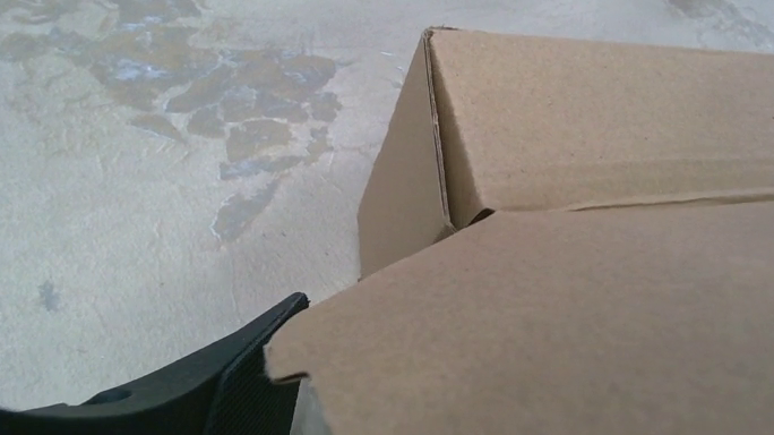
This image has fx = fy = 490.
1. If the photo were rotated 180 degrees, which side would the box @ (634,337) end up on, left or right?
Left.
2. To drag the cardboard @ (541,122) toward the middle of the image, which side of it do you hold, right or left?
Left.
